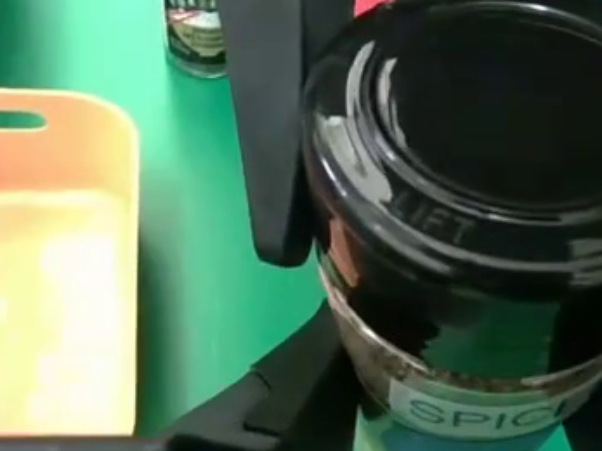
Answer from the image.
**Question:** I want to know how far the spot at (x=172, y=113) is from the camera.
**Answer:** 422 millimetres

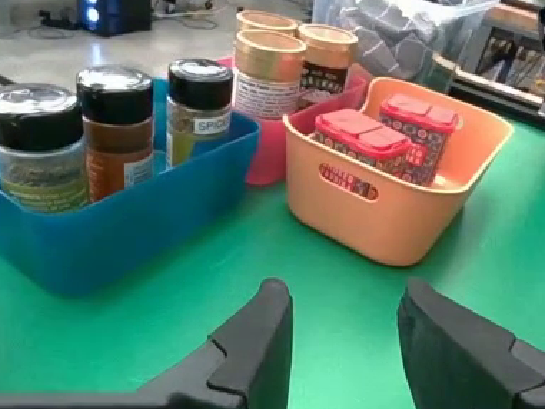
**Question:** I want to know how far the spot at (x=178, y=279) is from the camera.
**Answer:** 304 millimetres

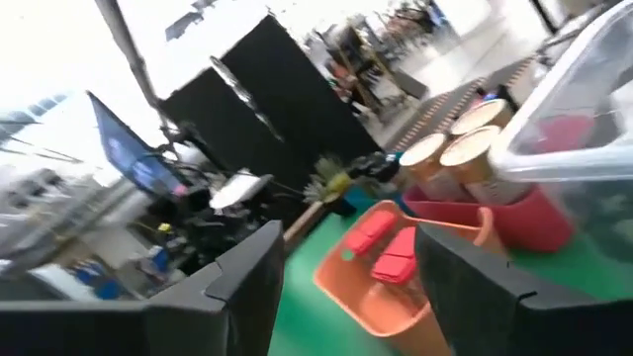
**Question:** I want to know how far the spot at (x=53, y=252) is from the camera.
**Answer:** 3829 millimetres

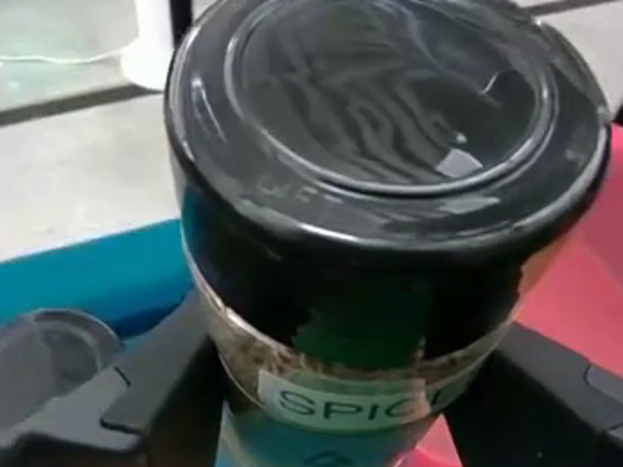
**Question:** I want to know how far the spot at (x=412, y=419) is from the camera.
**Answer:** 77 millimetres

